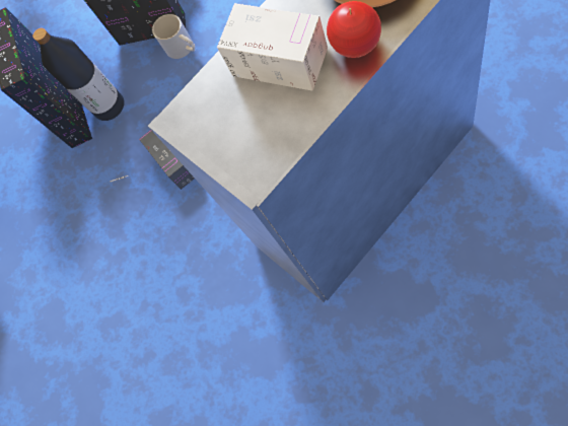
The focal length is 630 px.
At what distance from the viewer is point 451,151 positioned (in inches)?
54.10

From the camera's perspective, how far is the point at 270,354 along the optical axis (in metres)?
1.31

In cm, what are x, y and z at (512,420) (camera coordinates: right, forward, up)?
(42.9, 117.2, -38.9)

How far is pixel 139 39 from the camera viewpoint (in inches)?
65.28

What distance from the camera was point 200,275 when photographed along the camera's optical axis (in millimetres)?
1406

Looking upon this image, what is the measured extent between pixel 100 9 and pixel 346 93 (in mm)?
961

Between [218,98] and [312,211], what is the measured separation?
0.22m

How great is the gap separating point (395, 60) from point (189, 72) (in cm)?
86.8

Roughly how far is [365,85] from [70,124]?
3.059ft

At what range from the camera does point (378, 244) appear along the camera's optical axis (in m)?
1.34

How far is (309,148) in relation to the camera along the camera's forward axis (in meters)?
0.80

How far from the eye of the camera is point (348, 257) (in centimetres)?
124.6

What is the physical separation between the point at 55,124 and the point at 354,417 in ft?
3.12

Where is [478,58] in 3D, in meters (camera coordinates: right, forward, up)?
(0.350, 1.116, 0.278)

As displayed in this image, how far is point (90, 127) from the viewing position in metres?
1.61

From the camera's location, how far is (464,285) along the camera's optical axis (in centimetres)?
127.3

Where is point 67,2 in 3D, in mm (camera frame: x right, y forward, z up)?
(-612, 1771, 595)
